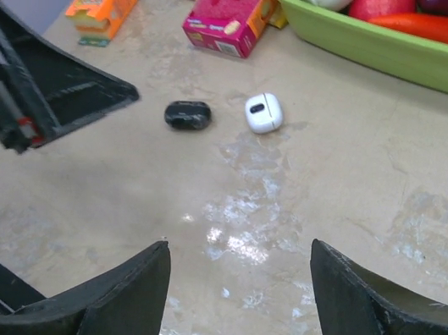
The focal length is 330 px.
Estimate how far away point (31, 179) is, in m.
0.493
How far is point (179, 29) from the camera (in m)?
0.549
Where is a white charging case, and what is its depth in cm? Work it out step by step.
Pixel: (262, 107)
Edges: (258, 95), (269, 131)
Span in pixels = √((269 - 258)² + (131 - 95)²) = 38 px
True span ≈ 4.8 cm
Depth = focal length · true span / span in pixels = 330 · 4.8 / 38 = 41.7 cm
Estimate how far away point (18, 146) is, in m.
0.256
